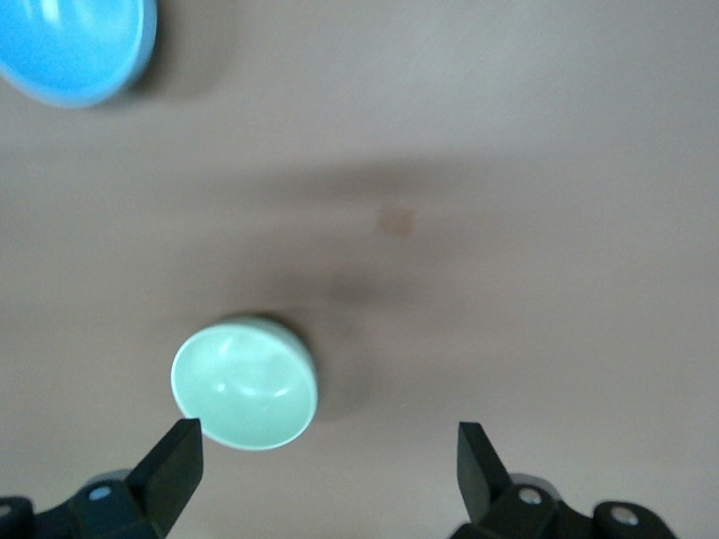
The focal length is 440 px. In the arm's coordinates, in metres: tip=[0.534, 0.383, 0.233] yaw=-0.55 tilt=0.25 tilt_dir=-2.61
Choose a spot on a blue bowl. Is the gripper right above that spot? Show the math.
Blue bowl: at (71, 53)
Where the gripper would land: (378, 250)
Offset right in the picture ≈ -0.233 m
Offset up in the picture ≈ 0.161 m
Picture right, in the arm's axes = (cos(yaw), sin(yaw)) = (cos(-0.55), sin(-0.55)) = (0.853, -0.523)
Picture up, in the arm's axes = (-sin(yaw), cos(yaw)) = (0.523, 0.853)
Move = offset right · picture right + offset up · picture up = -0.233 · (0.853, -0.523) + 0.161 · (0.523, 0.853) = (-0.115, 0.259) m
New position = tip + move = (0.534, 0.383) + (-0.115, 0.259) = (0.419, 0.642) m
Length of the move = √((-0.115)² + 0.259²) = 0.283 m
Lined up (within 0.02 m)? 0.283 ≥ 0.02, so no
